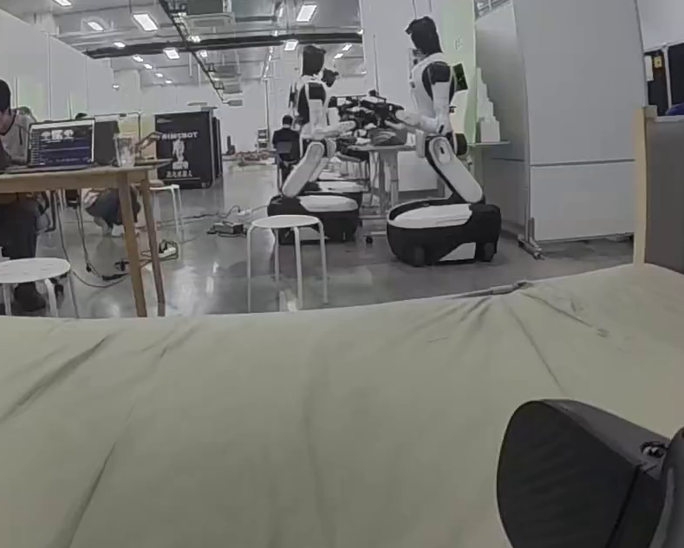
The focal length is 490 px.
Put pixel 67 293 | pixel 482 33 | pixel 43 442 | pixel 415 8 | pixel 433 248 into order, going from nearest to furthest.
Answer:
1. pixel 43 442
2. pixel 67 293
3. pixel 433 248
4. pixel 482 33
5. pixel 415 8

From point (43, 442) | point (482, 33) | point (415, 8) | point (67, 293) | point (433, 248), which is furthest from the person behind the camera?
point (415, 8)

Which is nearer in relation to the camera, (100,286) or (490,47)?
(100,286)

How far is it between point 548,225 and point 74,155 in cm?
286.3

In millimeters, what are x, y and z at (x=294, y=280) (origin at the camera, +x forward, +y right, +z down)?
(2982, -283, 41)

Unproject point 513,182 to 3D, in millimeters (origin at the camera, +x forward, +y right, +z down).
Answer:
(3371, 1229, -593)

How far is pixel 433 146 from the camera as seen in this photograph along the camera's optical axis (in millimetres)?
3004

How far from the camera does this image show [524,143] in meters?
3.098

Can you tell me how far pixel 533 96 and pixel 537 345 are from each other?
2660 mm

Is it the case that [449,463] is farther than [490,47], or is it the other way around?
[490,47]

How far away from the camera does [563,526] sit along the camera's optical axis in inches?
3.33

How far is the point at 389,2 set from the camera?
5406mm

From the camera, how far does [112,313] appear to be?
2376mm

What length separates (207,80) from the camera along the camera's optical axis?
724.0 centimetres

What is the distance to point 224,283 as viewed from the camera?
9.671ft

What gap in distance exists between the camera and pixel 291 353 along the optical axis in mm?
789

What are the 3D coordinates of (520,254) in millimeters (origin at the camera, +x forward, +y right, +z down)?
(3193, 1184, -89)

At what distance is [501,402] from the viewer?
0.618 meters

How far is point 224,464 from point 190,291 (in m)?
2.381

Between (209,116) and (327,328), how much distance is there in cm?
668.8

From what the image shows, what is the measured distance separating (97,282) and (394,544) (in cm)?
291.2

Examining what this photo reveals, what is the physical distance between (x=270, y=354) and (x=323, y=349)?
86 millimetres
